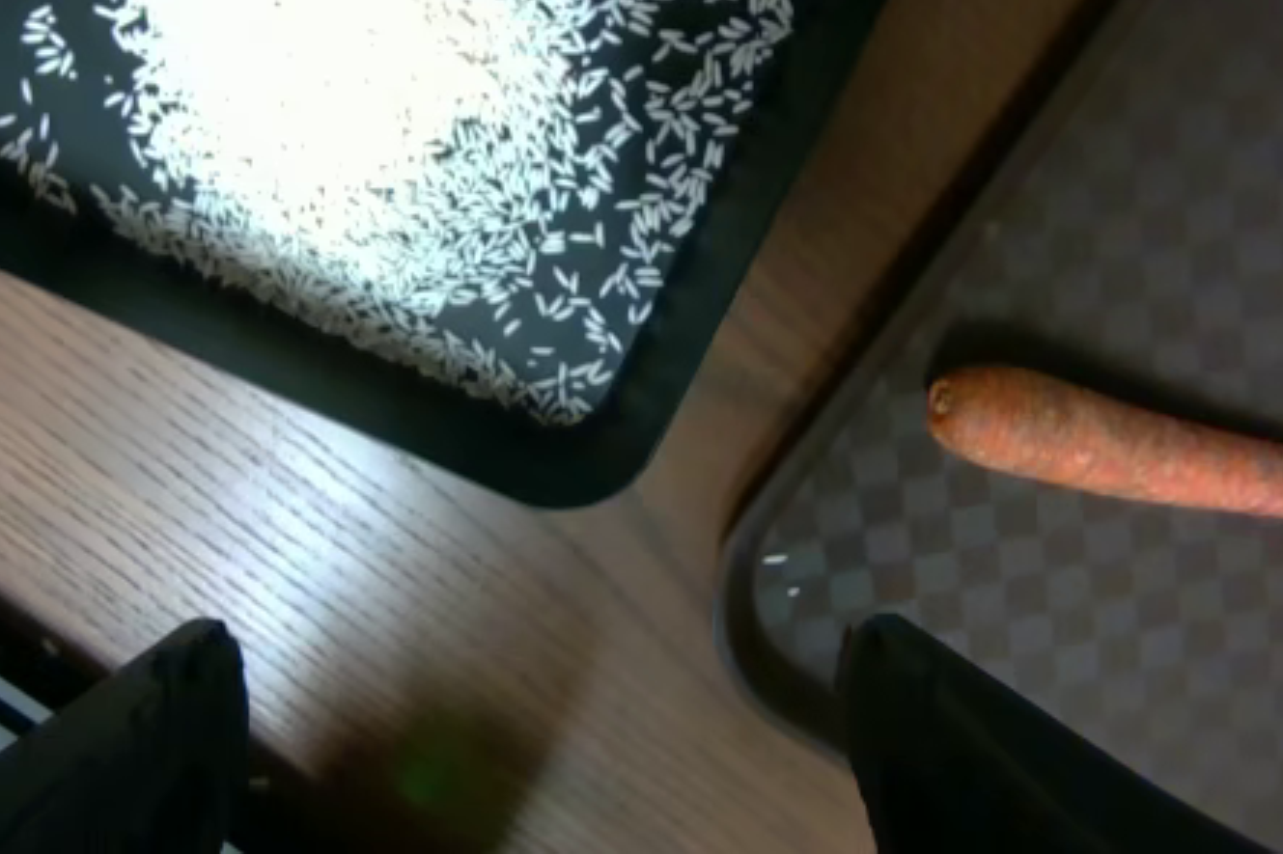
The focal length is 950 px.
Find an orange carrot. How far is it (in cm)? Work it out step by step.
Pixel: (1020, 421)
Edge pixels: (1142, 500), (1163, 416)
Apparent size = √((1163 − 1142)² + (500 − 416)²) = 87 px
Real size ≈ 2.3 cm
Distance = focal length × real size / apparent size = 950 × 2.3 / 87 = 25.1 cm
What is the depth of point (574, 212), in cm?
25.7
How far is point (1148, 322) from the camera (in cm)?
26.0
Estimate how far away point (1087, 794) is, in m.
0.06
